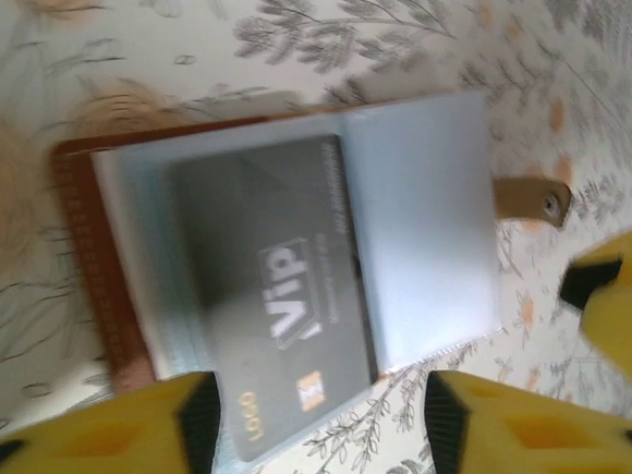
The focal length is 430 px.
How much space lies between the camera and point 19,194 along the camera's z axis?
0.092 metres

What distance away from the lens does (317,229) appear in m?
0.131

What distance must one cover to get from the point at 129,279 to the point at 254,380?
46mm

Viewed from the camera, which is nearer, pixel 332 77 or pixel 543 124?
pixel 332 77

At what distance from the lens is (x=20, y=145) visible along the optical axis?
0.091 m

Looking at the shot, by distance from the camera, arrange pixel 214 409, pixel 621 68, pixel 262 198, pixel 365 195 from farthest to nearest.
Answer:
1. pixel 621 68
2. pixel 365 195
3. pixel 262 198
4. pixel 214 409

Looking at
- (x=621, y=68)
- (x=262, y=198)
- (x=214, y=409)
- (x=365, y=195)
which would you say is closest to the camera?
(x=214, y=409)

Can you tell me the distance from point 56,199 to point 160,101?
3.5 centimetres

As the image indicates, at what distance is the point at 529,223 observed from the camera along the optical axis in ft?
0.794

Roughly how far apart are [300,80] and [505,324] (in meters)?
0.176

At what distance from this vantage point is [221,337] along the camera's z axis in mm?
113

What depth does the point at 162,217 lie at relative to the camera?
0.101 m

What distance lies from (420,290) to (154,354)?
97 millimetres

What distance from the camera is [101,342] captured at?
0.102 metres

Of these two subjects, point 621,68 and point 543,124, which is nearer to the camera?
point 543,124

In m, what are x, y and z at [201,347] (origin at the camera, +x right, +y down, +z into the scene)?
(-0.030, 0.028, 0.109)

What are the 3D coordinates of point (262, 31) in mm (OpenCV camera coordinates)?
(-16, -62, 126)

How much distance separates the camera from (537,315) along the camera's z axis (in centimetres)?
25.9

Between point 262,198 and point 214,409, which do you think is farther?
point 262,198

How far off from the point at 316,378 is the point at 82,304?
7.2 cm

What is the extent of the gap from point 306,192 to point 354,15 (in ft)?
0.228

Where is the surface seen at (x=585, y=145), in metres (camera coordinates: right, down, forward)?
(0.183, -0.062, 0.286)

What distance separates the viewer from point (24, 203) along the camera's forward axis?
9.2 cm
